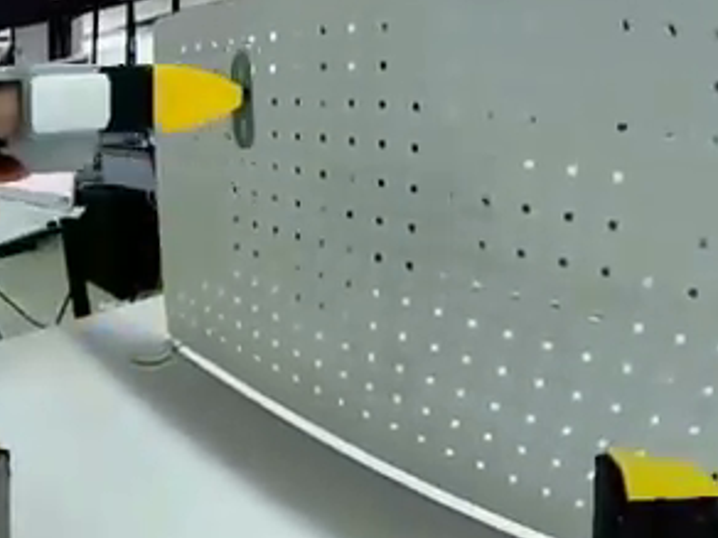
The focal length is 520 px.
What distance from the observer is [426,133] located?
1.019ft

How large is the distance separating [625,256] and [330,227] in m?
0.21

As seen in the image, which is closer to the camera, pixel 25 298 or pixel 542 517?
pixel 542 517

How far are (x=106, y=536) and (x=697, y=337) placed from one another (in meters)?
0.39

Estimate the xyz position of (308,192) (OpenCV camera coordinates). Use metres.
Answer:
(-0.037, -0.057, 0.385)

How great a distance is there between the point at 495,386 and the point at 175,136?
1.228 ft

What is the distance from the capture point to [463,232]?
0.31 meters

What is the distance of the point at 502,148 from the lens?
28.2 centimetres

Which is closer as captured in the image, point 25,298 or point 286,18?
point 286,18

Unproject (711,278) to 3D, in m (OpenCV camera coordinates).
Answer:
(0.183, 0.010, 0.224)

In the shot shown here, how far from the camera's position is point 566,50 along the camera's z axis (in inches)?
9.57

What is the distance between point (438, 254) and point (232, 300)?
231 mm

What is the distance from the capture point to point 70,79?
0.476ft

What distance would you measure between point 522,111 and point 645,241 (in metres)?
0.10

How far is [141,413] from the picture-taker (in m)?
0.45

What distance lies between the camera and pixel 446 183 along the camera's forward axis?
0.31m

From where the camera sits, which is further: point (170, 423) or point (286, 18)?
point (170, 423)

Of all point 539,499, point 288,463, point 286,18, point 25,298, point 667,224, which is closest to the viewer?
point 667,224

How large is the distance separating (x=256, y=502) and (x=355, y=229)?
8.58 inches

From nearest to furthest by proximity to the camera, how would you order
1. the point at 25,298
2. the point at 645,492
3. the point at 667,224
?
the point at 645,492 → the point at 667,224 → the point at 25,298

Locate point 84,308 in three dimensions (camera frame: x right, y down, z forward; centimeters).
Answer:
(-50.8, 8.4, 87.8)

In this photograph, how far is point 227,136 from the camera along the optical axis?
430 mm

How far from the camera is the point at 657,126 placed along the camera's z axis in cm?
22.5
